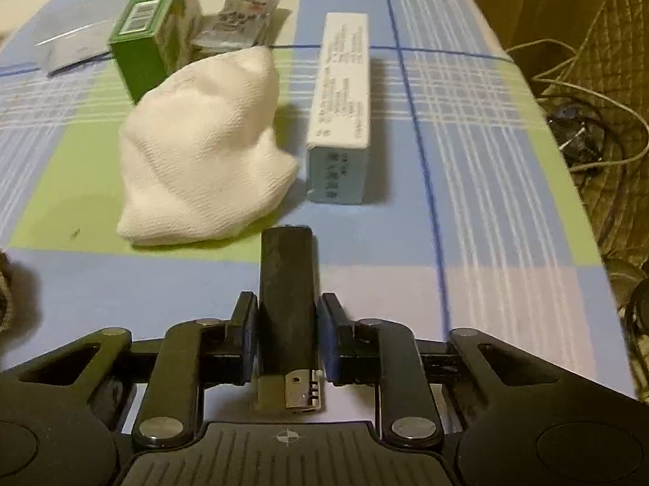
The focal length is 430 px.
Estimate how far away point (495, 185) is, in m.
0.21
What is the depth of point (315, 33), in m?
0.31
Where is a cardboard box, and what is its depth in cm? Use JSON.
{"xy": [340, 110], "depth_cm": 19.6}
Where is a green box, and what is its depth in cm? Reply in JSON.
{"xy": [158, 24], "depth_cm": 23.2}
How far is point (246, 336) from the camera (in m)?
0.11
